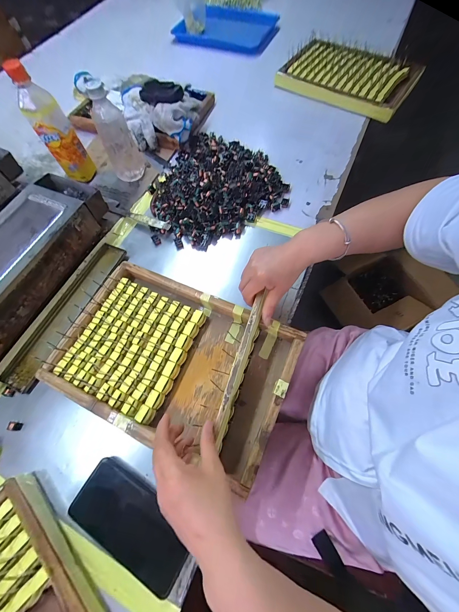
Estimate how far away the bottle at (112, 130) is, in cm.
51.6
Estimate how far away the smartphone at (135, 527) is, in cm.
31.1
